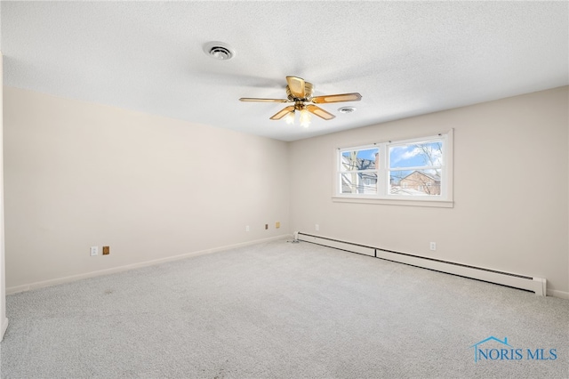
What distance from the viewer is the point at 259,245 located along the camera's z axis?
194 inches

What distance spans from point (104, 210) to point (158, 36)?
257 centimetres

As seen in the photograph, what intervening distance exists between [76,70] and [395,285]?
4.12 meters

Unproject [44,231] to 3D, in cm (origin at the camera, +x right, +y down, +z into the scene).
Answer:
(-284, 50, 294)

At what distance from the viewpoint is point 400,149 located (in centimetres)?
410

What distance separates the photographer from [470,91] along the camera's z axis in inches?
111

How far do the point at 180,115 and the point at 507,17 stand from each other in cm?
375

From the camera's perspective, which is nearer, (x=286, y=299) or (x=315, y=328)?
(x=315, y=328)

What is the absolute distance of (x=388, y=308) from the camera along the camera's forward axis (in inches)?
96.4

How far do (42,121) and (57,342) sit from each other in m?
2.49

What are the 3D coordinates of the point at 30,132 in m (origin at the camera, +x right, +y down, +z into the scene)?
(-2.93, -0.66, 2.86)

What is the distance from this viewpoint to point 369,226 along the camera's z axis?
4402 millimetres

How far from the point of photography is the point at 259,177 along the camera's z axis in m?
5.26

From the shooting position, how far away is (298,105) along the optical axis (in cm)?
265

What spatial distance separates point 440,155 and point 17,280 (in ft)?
18.3

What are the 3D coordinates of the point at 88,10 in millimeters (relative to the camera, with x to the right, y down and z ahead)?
(-1232, -1126, 1557)

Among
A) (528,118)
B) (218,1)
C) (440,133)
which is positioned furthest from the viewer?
(440,133)

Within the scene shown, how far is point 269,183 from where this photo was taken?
5457mm

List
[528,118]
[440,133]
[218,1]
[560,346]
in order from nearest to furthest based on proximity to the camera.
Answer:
[218,1] < [560,346] < [528,118] < [440,133]

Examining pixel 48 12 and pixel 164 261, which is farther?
pixel 164 261

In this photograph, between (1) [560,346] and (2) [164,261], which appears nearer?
(1) [560,346]

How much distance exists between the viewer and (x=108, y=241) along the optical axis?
3.38 metres

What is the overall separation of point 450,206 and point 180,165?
4.14 meters
